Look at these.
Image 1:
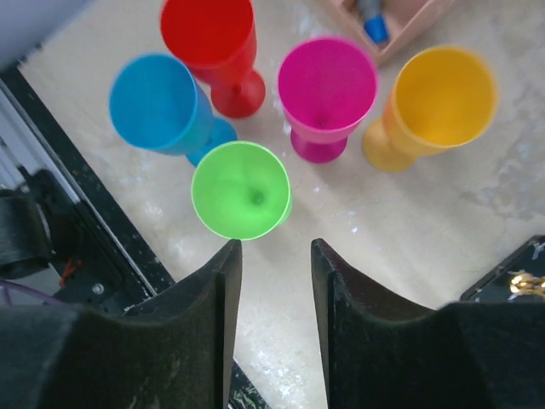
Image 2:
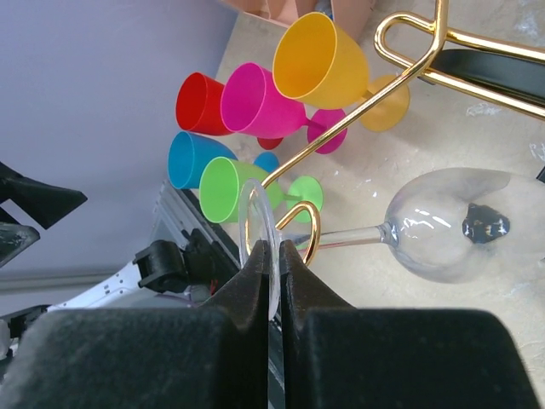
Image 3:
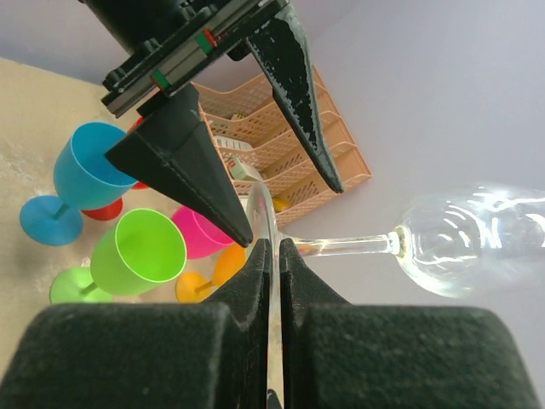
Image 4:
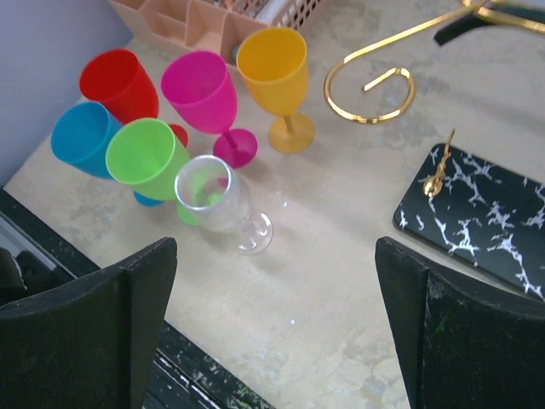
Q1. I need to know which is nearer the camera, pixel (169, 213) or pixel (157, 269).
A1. pixel (157, 269)

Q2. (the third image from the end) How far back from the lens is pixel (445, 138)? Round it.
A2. 15 inches

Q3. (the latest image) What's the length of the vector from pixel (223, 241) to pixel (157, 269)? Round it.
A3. 15 inches

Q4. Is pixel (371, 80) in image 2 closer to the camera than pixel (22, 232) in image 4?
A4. yes

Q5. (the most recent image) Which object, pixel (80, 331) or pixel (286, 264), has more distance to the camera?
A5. pixel (286, 264)

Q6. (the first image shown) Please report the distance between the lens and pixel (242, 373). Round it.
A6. 17 inches

